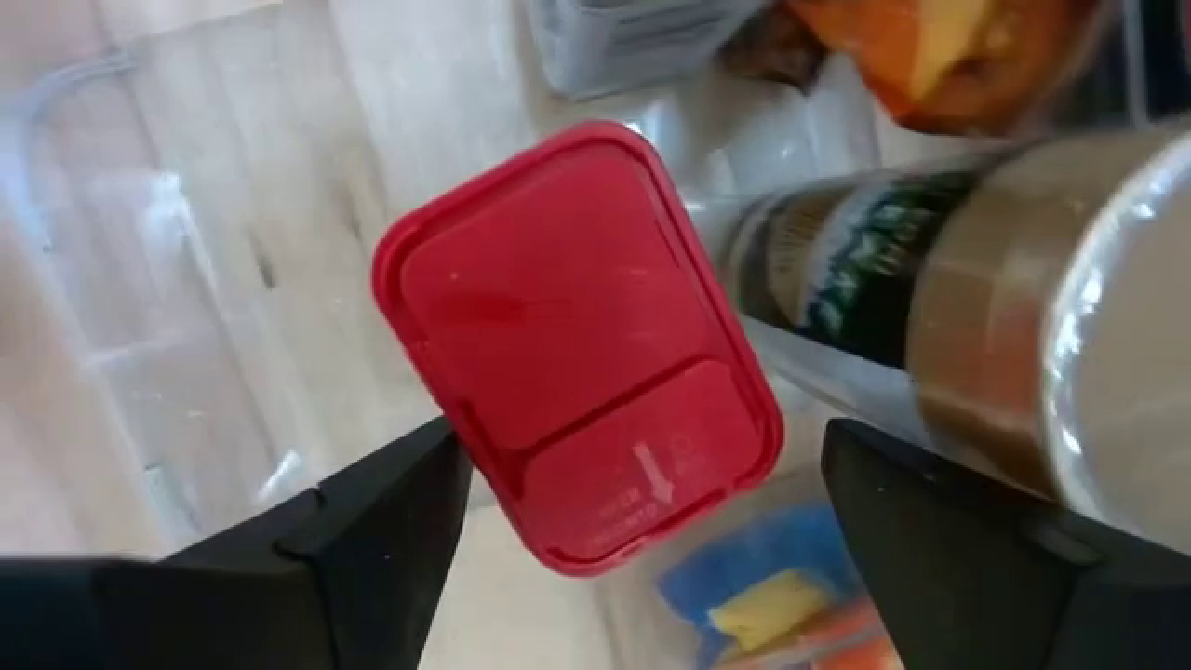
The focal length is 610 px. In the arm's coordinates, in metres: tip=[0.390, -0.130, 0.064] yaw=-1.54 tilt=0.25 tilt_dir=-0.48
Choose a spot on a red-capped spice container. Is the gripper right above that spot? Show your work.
Red-capped spice container: pixel (579, 345)
Going straight down, the gripper lands at: (654, 440)
Error right in the picture ≈ -0.015 m
Error up in the picture ≈ 0.019 m
Picture right, in the arm's axes = (cos(yaw), sin(yaw)) = (cos(-1.54), sin(-1.54)) = (0.031, -1.000)
Picture up, in the arm's axes = (-sin(yaw), cos(yaw)) = (1.000, 0.031)
Move = error right × picture right + error up × picture up = -0.015 × (0.031, -1.000) + 0.019 × (1.000, 0.031) = (0.019, 0.016) m
Target = tip + move = (0.390, -0.130) + (0.019, 0.016) = (0.409, -0.114) m
Length of the move = √(0.019² + 0.016²) = 0.025 m
Lined up (within 0.02 m)? 0.025 ≥ 0.02, so no
